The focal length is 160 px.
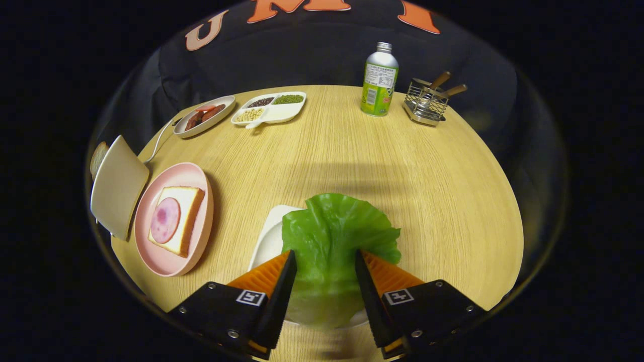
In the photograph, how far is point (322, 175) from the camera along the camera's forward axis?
21.6cm

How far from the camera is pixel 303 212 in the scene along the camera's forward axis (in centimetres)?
15.9

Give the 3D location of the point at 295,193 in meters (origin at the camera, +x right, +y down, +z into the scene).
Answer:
(-0.038, 0.009, 0.201)

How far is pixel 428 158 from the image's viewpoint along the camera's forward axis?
23.5 centimetres

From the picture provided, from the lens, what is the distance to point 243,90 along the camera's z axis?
0.55 m

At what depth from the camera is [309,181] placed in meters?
0.21

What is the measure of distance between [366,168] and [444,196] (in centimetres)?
12.5

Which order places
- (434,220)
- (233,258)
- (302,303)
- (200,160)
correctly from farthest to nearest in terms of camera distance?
(200,160)
(434,220)
(233,258)
(302,303)

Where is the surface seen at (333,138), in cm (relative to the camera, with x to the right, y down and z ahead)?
(1.1, -9.2, 25.9)

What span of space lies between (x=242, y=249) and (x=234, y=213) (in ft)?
0.18

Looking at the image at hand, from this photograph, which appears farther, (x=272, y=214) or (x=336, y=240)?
(x=272, y=214)

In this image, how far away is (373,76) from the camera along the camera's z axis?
0.702 ft

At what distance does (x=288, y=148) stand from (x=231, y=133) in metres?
0.16

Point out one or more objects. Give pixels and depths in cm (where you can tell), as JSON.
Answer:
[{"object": "leafy greens", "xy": [334, 236], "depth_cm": 14.6}, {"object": "toaster", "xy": [118, 186]}, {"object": "slice", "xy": [98, 157]}, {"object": "white tray", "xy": [269, 236], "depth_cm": 16.2}, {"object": "pink plate", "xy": [193, 176], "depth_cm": 19.8}]

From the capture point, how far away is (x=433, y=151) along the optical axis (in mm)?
245

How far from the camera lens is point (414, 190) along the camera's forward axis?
20.0 centimetres

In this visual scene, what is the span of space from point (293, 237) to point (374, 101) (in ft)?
0.97

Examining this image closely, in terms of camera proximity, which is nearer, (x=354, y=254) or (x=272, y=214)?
(x=354, y=254)
